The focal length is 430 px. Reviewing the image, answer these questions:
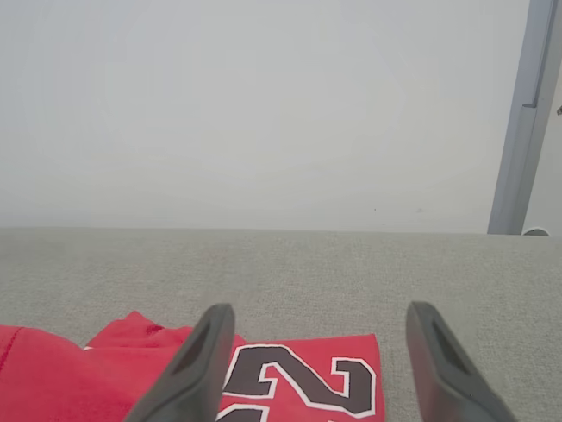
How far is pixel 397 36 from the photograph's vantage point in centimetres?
55.4

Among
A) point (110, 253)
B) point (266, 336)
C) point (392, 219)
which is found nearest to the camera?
point (266, 336)

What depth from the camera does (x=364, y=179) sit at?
644mm

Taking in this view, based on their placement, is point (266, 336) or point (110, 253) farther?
point (110, 253)

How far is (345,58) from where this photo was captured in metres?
0.57

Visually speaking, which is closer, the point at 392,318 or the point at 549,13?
the point at 392,318

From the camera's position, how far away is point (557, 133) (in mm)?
608

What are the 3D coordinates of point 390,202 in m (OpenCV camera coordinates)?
(0.173, -0.013, 0.653)

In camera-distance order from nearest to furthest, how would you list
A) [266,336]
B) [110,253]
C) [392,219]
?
[266,336] → [110,253] → [392,219]

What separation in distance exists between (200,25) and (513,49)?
410 millimetres

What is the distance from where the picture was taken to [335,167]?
0.64 metres

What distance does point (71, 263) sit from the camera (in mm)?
455

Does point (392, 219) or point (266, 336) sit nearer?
point (266, 336)

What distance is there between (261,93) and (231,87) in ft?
0.14

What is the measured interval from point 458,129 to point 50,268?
53.9 centimetres

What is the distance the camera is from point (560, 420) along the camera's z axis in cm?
22.2

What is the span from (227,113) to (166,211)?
199 millimetres

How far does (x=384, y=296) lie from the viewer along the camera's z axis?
345mm

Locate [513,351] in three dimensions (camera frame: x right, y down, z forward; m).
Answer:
(0.160, 0.096, 0.273)

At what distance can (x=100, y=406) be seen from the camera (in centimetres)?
22.9

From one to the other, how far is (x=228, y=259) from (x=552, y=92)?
484 millimetres

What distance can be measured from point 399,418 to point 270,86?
1.569 feet

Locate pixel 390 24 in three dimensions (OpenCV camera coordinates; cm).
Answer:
(14.2, -23.9, 54.9)
